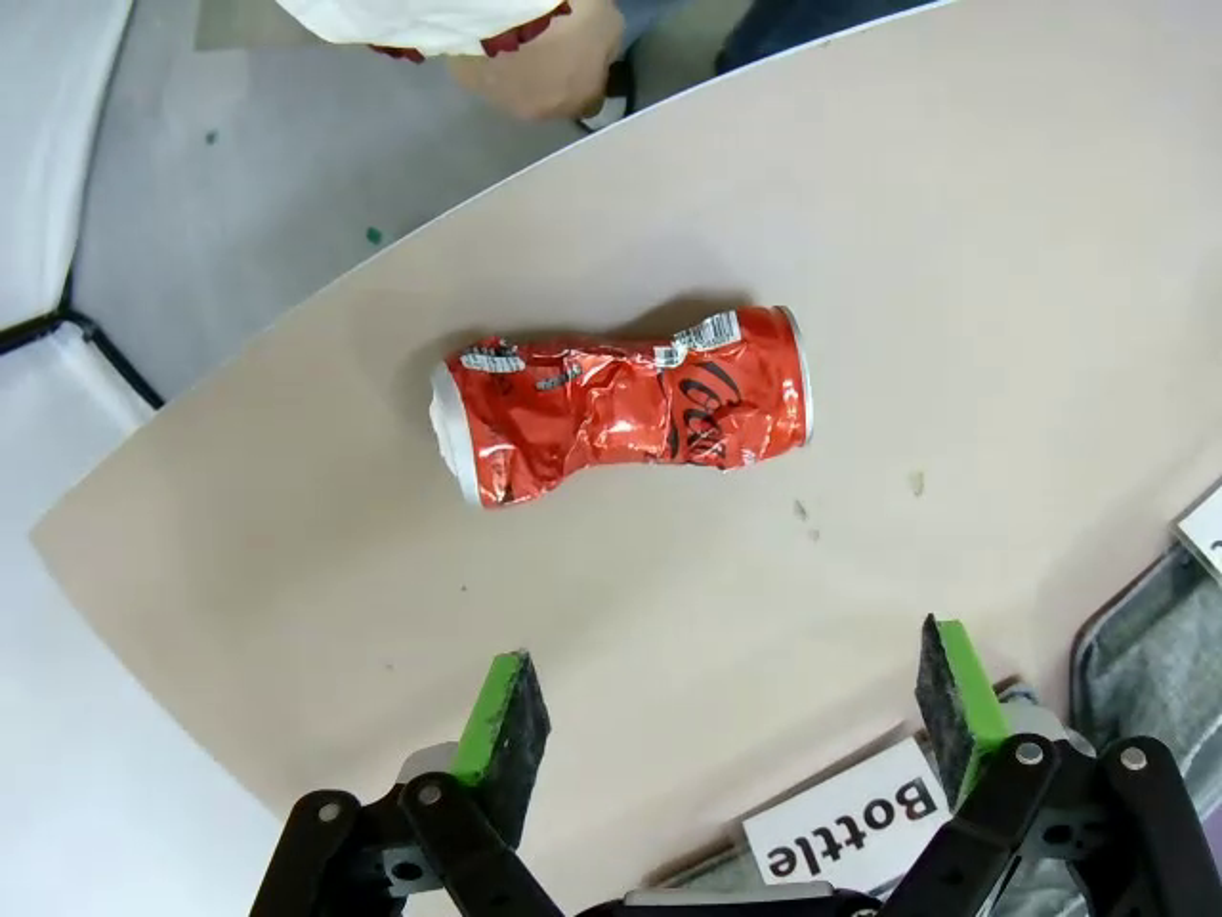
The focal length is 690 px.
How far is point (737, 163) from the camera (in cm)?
23.3
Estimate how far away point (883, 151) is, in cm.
23.7
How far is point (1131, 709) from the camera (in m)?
0.314
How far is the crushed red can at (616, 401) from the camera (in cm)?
22.2
